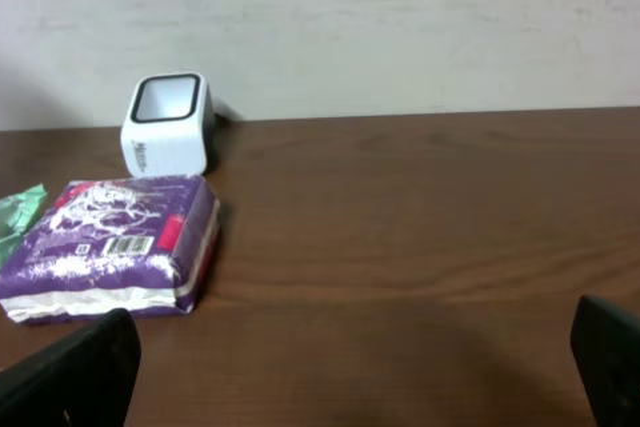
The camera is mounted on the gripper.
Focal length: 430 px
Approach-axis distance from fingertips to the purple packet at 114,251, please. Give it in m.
0.178 metres.
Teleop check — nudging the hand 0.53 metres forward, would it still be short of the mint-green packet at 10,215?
No.
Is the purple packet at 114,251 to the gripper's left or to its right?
Left.
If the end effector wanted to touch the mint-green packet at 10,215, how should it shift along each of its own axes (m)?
Left 0.289 metres, down 0.105 metres, forward 0.249 metres.
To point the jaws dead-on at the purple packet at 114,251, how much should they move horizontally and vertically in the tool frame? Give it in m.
Left 0.160 metres, down 0.094 metres.
